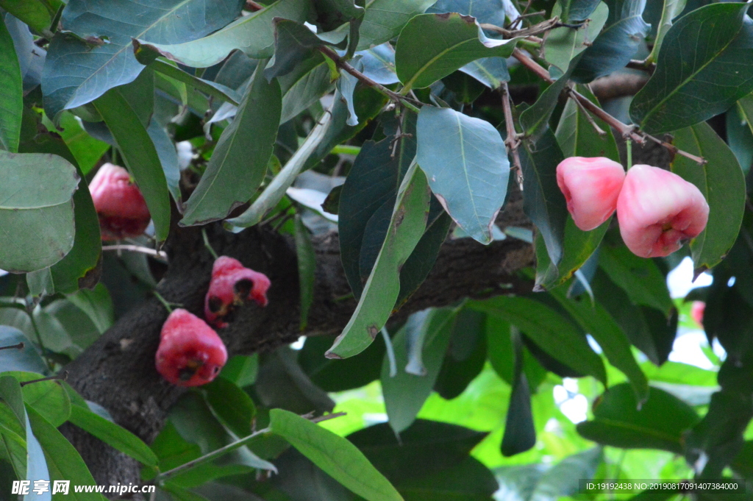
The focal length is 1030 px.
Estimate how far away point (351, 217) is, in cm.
72.7
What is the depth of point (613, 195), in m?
0.667
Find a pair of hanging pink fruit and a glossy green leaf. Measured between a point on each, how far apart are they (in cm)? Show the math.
Pair of hanging pink fruit: at (634, 204), depth ~ 64.5 cm
Glossy green leaf: at (387, 268), depth ~ 63.5 cm
Offset across the image ~ 16.0 cm
Depth offset = 64.5 - 63.5 = 1.0 cm
Straight-line distance = sqrt(offset across the image**2 + depth offset**2) = sqrt(16.0**2 + 1.0**2) = 16.0 cm
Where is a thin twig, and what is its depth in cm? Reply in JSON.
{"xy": [601, 112], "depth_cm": 70.2}
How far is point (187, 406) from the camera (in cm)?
101.8
